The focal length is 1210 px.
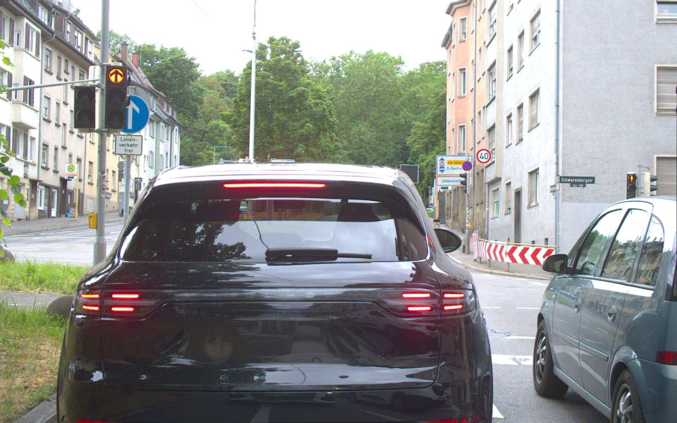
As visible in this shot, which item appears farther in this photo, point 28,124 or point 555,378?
point 28,124

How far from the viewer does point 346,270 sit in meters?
4.95

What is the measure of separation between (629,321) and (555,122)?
33383 mm

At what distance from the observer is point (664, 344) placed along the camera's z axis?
20.8 ft

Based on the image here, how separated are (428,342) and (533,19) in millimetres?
41186

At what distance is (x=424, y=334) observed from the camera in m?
4.93

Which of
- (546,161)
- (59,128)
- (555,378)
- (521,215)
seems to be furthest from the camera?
(59,128)

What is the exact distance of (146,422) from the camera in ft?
15.9

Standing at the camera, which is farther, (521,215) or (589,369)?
(521,215)

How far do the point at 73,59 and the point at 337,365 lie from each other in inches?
2997

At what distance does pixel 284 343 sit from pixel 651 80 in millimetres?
32949

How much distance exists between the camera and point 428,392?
4.86 m

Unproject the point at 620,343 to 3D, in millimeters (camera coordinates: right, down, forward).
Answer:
(1577, 751, 6709)

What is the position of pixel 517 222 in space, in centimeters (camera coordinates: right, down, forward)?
(719, 62, 4787)

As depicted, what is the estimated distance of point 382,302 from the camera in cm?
493

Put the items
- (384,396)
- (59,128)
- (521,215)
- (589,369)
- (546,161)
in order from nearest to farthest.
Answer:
(384,396) < (589,369) < (546,161) < (521,215) < (59,128)

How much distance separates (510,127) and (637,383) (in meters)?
44.2

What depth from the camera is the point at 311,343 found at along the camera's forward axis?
4859 mm

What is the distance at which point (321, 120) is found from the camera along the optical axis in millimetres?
62270

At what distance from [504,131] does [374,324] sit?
48.5 meters

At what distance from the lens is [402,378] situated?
4.84 meters

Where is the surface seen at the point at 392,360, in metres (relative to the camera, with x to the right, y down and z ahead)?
(0.23, 0.62, 4.92)

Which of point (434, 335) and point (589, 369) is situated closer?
point (434, 335)
